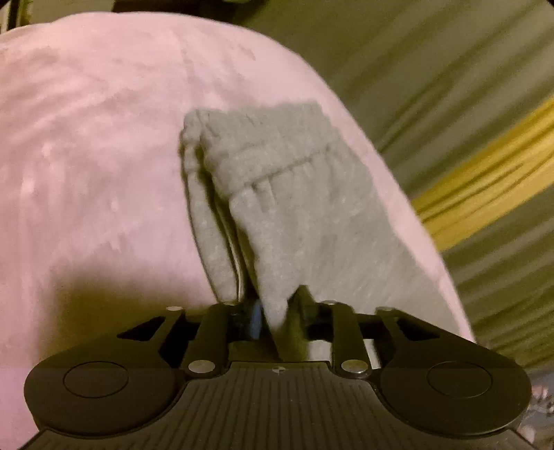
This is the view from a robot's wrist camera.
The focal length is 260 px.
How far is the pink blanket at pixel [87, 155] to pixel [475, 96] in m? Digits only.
1.195
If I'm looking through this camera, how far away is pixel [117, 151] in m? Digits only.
0.152
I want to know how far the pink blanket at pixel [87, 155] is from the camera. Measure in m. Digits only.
0.136
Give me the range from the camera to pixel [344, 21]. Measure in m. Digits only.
0.858
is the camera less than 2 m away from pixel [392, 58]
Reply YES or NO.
YES
